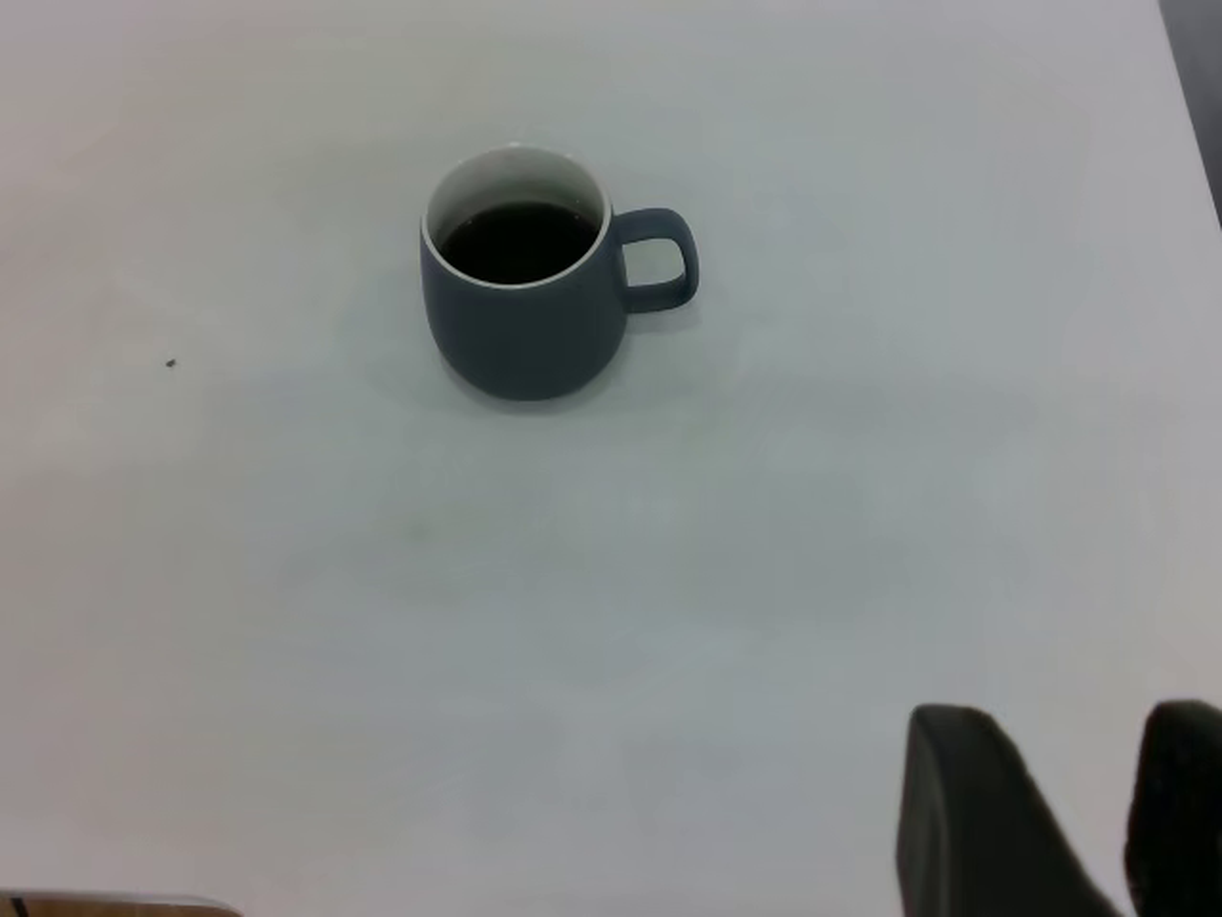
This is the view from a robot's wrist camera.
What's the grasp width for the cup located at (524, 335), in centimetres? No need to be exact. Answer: 10
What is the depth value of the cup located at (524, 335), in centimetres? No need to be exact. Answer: 51
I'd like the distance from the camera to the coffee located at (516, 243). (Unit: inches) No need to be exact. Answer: 22
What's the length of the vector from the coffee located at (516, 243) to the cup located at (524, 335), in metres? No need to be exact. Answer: 0.06
